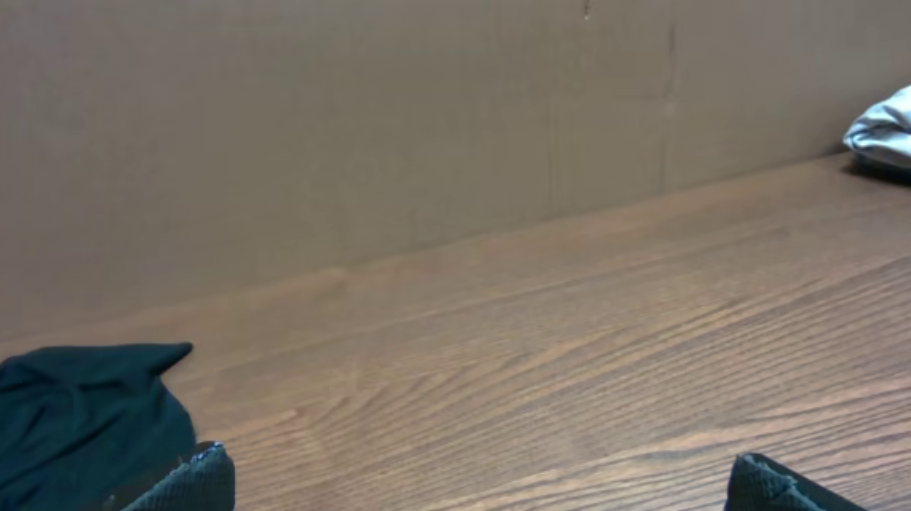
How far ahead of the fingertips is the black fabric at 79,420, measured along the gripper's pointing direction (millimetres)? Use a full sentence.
The gripper's remaining advance to be level with the black fabric at 79,420 is 244 millimetres.

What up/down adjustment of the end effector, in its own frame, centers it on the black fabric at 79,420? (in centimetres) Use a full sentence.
The TCP, moving up or down in the gripper's own frame to center on the black fabric at 79,420, needs to go 19.8 centimetres down.

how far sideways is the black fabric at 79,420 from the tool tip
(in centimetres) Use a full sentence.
Relative to the jaws, the side-to-side position of the black fabric at 79,420 is 31.7 centimetres left.

